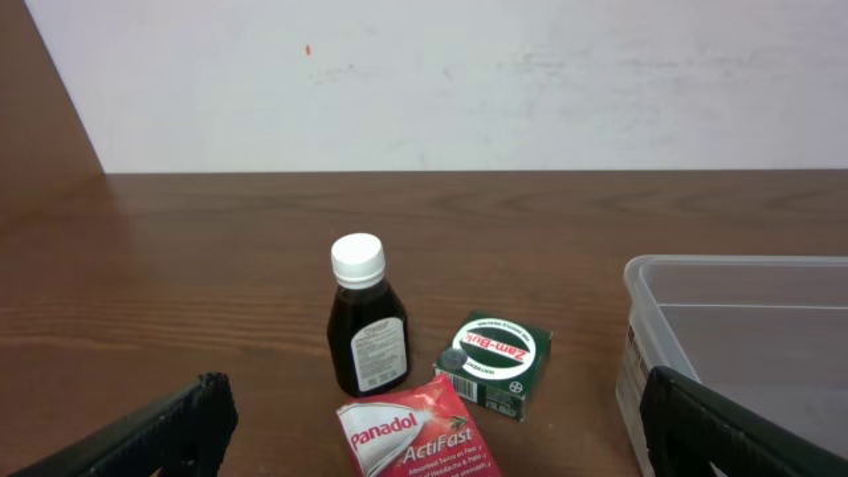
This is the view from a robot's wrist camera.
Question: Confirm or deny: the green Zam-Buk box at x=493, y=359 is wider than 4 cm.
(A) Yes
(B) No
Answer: (A)

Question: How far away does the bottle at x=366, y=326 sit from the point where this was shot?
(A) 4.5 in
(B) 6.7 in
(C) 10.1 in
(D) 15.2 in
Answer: (C)

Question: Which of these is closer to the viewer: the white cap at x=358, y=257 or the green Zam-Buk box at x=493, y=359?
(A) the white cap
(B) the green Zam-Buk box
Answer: (A)

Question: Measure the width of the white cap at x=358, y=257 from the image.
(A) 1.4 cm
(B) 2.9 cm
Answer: (B)

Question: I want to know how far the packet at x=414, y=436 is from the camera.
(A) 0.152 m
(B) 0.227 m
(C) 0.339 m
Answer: (B)

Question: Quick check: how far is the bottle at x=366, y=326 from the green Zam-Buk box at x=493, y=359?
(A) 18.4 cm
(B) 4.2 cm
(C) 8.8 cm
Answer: (C)

